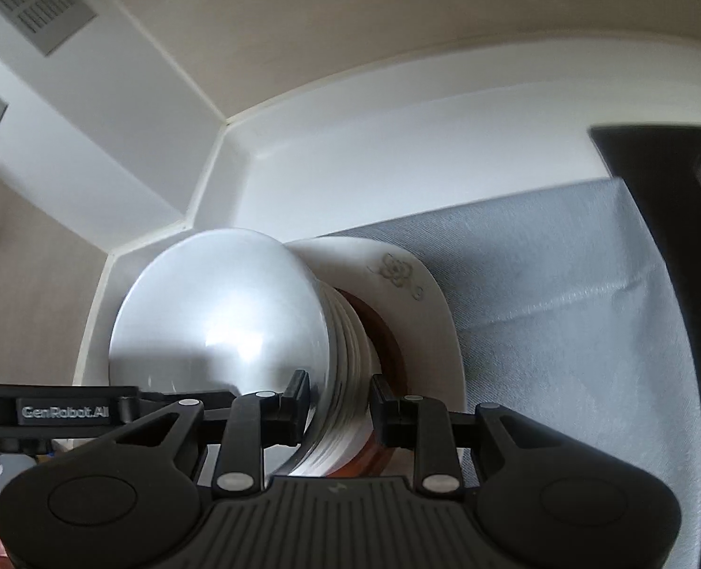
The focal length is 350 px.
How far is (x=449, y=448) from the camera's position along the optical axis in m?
0.07

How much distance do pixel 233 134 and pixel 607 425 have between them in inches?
16.29

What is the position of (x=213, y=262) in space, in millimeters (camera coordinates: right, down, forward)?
(-64, -11, 156)

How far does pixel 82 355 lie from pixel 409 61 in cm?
44.2

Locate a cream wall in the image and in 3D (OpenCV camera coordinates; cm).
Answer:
(350,37), at (0.2, -23.4, 27.1)

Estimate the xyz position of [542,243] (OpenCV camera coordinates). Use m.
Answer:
(0.127, -0.028, 0.205)

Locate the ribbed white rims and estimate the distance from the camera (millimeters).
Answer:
(350,358), 134 millimeters

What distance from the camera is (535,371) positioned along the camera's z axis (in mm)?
177

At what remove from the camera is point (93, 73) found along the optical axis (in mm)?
178

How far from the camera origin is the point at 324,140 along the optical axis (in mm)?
349

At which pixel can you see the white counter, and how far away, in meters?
(397, 179), 0.285 meters

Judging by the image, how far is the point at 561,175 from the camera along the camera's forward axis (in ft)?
0.74

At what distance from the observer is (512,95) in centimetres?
27.8

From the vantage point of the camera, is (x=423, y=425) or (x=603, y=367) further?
(x=603, y=367)

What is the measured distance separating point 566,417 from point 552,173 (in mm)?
178

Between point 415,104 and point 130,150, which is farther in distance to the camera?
point 415,104

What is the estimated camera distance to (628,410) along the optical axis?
14.2 cm

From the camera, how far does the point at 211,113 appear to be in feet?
1.02

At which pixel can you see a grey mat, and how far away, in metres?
(562, 311), 0.183 metres

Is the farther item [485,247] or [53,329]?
[53,329]

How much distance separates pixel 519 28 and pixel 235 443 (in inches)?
14.66

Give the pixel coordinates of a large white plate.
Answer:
(434, 311)
